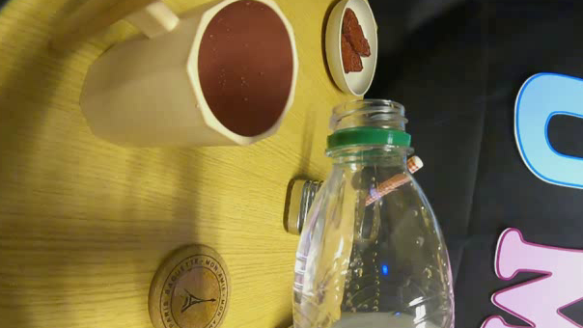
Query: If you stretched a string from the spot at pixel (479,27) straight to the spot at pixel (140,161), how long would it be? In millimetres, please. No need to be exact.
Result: 790 mm
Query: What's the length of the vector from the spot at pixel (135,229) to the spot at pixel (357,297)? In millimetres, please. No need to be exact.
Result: 190 mm
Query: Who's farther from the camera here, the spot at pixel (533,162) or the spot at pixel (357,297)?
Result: the spot at pixel (533,162)
